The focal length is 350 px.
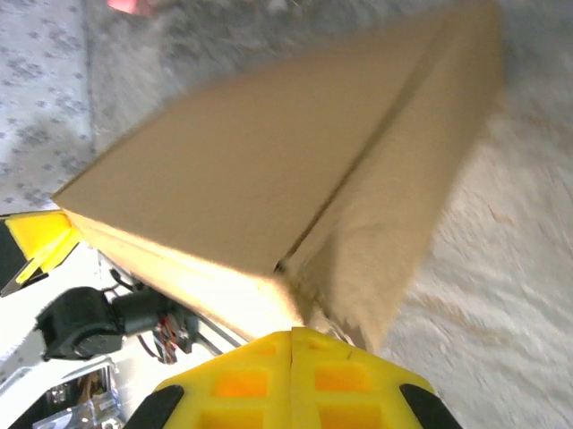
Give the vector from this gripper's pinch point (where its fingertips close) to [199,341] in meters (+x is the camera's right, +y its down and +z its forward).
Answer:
(-0.120, 0.136, 0.376)

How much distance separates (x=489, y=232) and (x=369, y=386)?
6.32 inches

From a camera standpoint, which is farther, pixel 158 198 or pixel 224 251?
pixel 158 198

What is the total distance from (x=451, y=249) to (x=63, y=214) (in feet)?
0.955

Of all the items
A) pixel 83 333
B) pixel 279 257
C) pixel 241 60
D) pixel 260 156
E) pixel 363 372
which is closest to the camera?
pixel 363 372

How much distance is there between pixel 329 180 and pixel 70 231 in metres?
0.266

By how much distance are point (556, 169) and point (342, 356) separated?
15.9 cm

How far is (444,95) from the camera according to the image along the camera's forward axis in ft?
0.443

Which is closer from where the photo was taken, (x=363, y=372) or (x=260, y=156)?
(x=363, y=372)

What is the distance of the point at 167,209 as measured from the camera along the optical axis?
0.152 m

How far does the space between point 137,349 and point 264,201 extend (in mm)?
658

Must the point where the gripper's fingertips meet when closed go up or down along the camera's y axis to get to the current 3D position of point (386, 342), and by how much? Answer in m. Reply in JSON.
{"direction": "down", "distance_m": 0.057}

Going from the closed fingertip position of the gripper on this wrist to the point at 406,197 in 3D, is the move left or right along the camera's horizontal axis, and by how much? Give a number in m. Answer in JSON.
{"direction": "right", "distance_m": 0.043}

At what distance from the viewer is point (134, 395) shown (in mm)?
707

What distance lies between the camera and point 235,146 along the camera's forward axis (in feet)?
0.521

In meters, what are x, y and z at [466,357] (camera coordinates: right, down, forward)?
(0.108, 0.087, 0.210)

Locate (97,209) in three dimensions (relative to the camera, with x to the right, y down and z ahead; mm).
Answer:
(-111, -3, 203)

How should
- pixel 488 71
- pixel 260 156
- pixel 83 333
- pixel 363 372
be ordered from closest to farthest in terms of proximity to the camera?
pixel 363 372
pixel 260 156
pixel 488 71
pixel 83 333

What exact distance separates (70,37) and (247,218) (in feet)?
2.444

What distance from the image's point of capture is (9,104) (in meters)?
0.607

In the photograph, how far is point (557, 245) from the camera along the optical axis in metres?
0.171

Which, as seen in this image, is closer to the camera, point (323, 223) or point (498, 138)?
point (323, 223)

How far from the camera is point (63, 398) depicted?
83.5 centimetres

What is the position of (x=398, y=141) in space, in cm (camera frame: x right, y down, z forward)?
(3.7, -2.4, 11.5)

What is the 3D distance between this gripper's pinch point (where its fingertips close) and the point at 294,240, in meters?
0.028

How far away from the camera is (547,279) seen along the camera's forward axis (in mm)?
175

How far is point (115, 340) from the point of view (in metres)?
0.461
